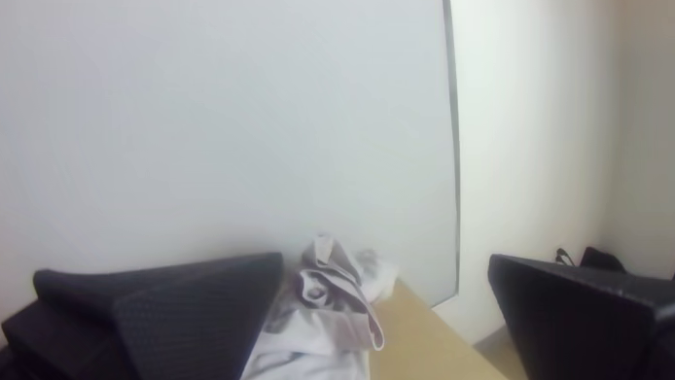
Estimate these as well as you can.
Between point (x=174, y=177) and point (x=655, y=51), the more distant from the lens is point (x=655, y=51).
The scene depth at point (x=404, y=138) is 70.8 centimetres.
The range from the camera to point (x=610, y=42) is 87.7 centimetres.
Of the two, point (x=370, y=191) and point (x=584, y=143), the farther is point (x=584, y=143).
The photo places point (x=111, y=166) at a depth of 51.1 centimetres.
